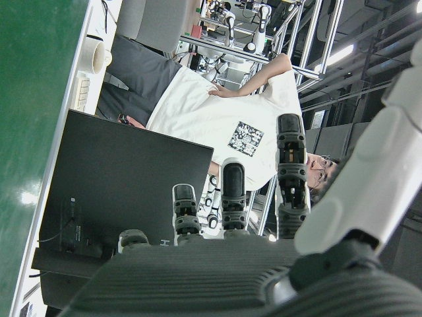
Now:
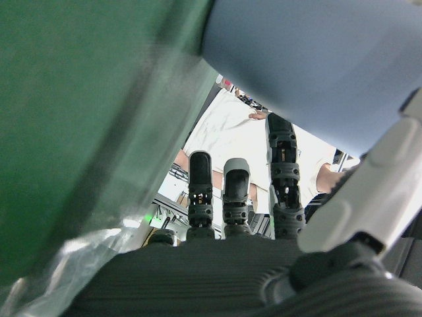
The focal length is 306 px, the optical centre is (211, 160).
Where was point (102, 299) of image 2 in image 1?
on the gripper
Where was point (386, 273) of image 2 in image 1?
on the gripper
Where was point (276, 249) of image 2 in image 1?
on the gripper
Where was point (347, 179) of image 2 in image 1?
on the gripper
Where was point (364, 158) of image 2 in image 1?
on the gripper
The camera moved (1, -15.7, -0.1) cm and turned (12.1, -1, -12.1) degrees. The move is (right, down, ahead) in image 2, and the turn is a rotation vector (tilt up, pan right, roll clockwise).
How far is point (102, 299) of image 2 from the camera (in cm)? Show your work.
Match in image 1: it moves with the camera, so can't triangulate
Depth ≈ 7.5 cm
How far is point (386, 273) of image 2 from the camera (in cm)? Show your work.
Match in image 1: it moves with the camera, so can't triangulate
Depth ≈ 6.4 cm
